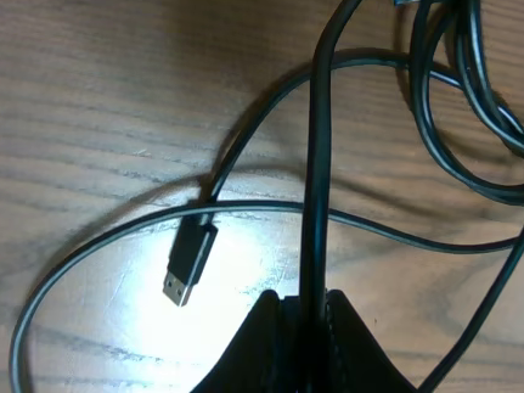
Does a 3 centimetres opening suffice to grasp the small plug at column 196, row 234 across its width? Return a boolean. True
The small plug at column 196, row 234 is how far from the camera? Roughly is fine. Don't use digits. Seventeen centimetres.
